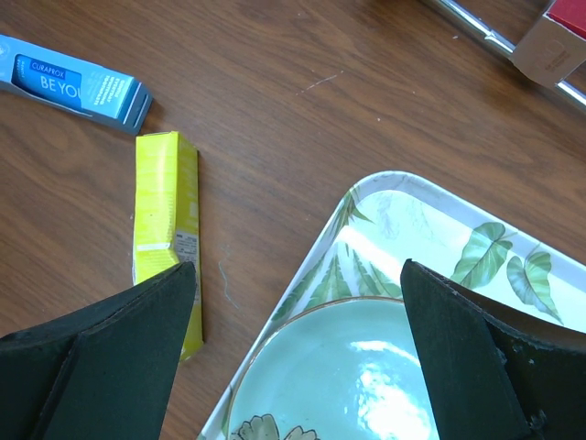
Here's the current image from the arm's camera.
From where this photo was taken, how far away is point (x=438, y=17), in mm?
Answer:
304 millimeters
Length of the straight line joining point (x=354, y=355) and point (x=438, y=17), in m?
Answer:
0.285 meters
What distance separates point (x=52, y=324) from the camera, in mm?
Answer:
85 millimeters
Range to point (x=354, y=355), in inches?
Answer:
10.1 inches
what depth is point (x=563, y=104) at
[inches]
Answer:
11.3 inches
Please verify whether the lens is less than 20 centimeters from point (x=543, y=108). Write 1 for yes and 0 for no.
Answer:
0
